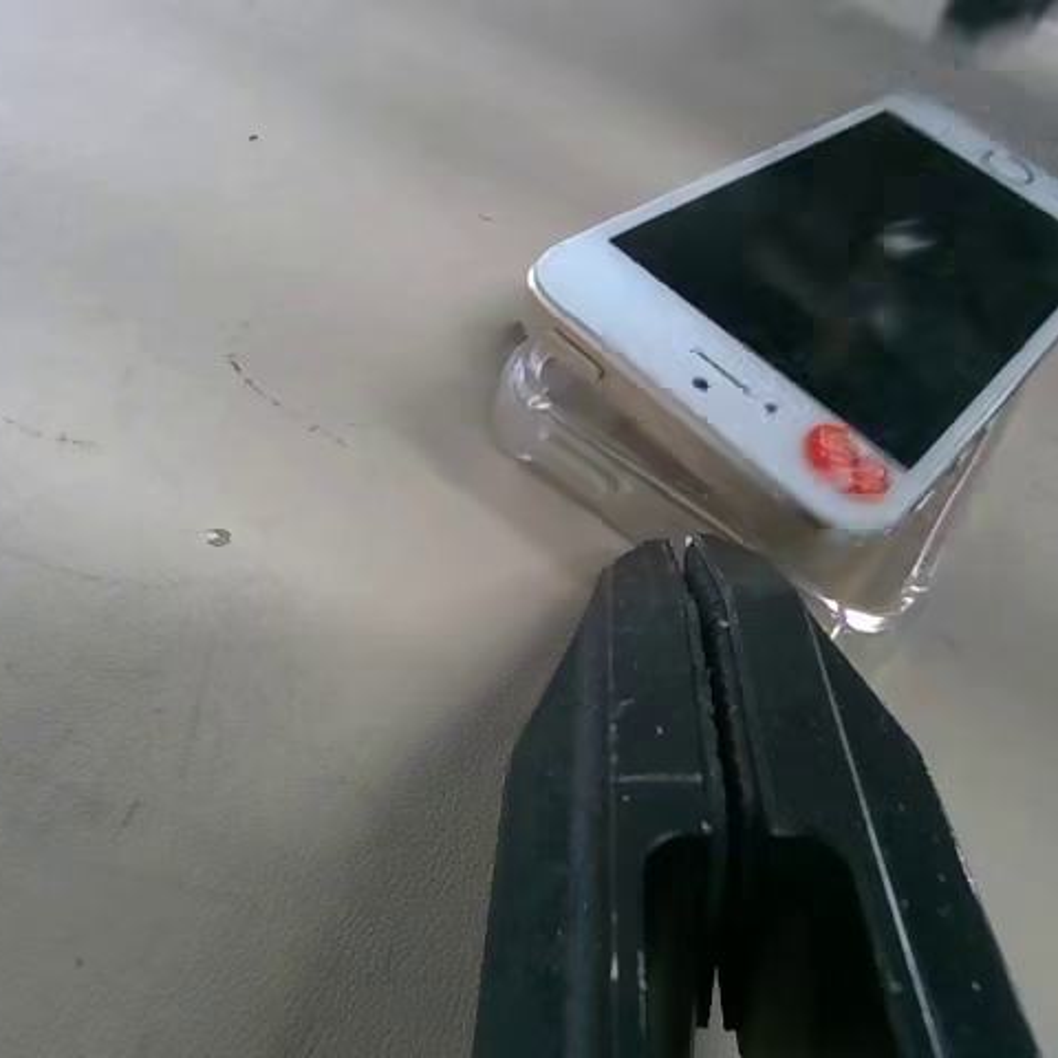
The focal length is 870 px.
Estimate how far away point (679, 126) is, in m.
0.17
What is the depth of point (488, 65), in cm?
16.2
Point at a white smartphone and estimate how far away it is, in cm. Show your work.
Position in the image: (922, 298)
Edge pixels: (705, 178), (995, 415)
Apparent size = √((995 − 705)² + (415 − 178)²) = 375 px
True size ≈ 5.7 cm
Depth = focal length × true size / apparent size = 870 × 5.7 / 375 = 13.2 cm
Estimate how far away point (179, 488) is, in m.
0.10
